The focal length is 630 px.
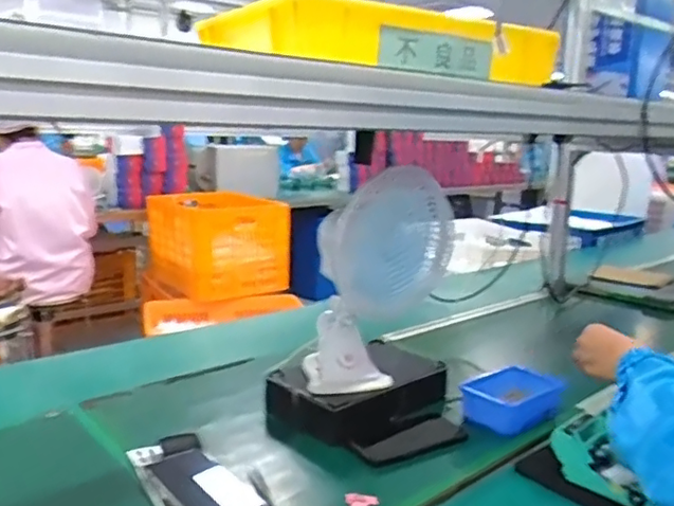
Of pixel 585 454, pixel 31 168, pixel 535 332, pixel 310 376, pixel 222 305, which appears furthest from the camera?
pixel 222 305

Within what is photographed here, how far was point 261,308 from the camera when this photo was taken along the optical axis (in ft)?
8.134

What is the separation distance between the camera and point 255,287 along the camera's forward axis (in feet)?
9.125

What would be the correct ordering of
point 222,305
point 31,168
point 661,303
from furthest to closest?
point 222,305 → point 31,168 → point 661,303

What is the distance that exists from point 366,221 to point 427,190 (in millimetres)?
108

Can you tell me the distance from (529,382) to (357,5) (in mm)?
618

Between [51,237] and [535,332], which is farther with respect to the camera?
[51,237]

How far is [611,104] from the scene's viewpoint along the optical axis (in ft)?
2.799

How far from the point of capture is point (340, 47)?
2.284 ft

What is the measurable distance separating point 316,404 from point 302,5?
506 mm

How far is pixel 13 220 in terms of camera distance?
7.274 ft

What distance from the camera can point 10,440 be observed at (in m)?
0.869

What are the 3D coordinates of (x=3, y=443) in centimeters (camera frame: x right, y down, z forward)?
(-45.8, 26.1, 86.5)

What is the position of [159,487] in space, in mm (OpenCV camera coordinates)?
(-203, 268, 719)

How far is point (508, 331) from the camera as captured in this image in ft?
6.149

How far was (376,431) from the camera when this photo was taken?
34.37 inches

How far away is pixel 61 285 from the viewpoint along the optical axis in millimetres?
2365

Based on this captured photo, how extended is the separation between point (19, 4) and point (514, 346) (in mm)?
2275

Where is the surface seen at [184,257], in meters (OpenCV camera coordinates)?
(-0.636, 0.020, 2.628)

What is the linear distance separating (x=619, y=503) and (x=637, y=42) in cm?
207.1

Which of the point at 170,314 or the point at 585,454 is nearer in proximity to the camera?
the point at 585,454

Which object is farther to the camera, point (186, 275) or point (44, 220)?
point (186, 275)

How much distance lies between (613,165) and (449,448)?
1150mm
